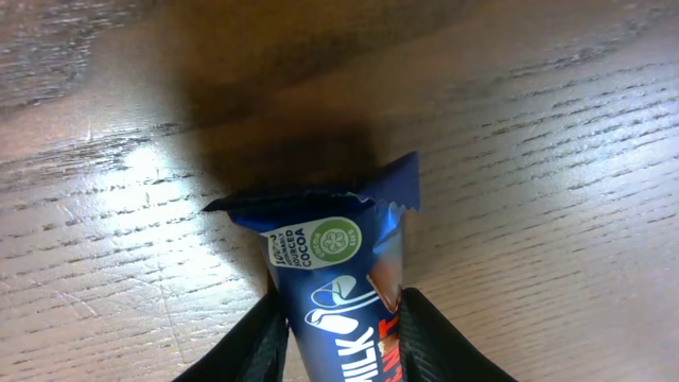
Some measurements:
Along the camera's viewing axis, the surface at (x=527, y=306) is 0.120 meters out.
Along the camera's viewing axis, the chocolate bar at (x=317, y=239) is 0.069 meters out.
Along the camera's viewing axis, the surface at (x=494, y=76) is 0.070 meters out.
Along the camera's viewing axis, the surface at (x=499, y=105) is 0.073 meters out.
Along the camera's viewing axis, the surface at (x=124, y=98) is 0.059 meters out.
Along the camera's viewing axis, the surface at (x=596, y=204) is 0.097 meters out.
